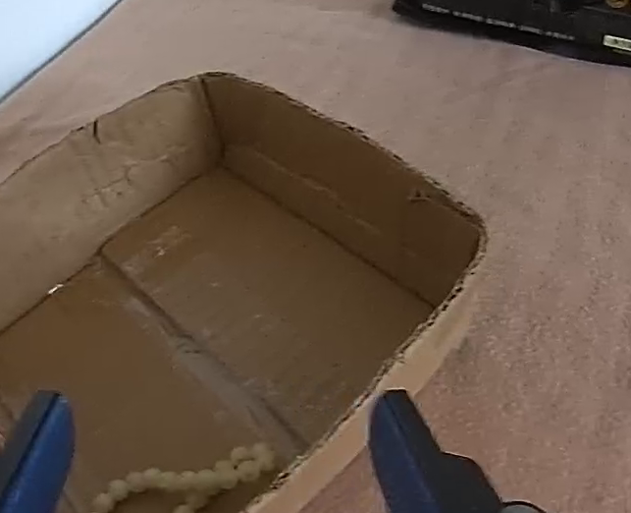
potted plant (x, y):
Can't see any potted plant
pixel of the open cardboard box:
(136, 142)
